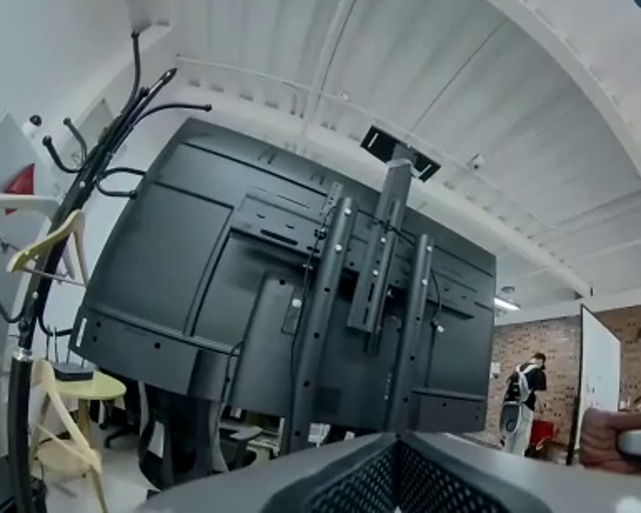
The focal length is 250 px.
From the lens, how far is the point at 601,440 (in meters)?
0.10

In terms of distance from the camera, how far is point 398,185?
669 millimetres

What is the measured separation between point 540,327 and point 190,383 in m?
4.49

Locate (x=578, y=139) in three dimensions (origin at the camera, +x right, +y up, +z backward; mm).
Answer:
(1710, 963, -1171)

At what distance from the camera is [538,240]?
2217 millimetres

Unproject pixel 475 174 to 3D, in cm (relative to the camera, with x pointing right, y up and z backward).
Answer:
(128.3, 77.4, -191.2)

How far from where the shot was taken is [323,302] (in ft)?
1.55

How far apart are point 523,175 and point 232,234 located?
2.25 m

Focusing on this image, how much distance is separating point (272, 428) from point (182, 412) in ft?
5.57

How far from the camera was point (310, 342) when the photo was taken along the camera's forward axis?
440mm

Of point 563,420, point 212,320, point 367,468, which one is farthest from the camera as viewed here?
point 563,420

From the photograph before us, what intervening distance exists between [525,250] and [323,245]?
8.954 feet

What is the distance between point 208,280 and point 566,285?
3951 mm

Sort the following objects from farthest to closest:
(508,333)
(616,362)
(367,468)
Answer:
(508,333), (616,362), (367,468)

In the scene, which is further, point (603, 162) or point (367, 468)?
point (603, 162)

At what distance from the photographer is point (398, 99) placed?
1650mm

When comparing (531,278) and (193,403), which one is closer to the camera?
(193,403)

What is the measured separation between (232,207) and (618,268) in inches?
160.19

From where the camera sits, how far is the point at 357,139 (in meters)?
2.12

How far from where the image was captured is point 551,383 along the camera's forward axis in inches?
90.50

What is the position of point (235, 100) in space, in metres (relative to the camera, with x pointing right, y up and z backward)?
(-0.746, 1.307, -2.069)

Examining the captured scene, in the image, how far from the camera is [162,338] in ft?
1.59

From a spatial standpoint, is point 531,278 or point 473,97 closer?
point 473,97
